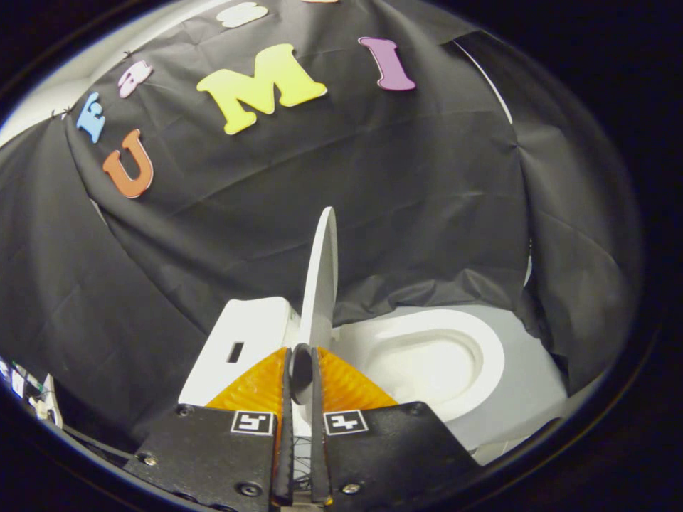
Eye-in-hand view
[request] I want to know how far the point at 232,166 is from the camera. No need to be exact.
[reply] 75 cm
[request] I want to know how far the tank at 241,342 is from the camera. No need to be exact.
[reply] 40 cm
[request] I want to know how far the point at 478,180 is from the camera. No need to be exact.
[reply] 78 cm
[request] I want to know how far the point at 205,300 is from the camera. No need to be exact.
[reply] 120 cm
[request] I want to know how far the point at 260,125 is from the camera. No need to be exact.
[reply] 66 cm
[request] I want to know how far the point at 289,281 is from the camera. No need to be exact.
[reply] 117 cm
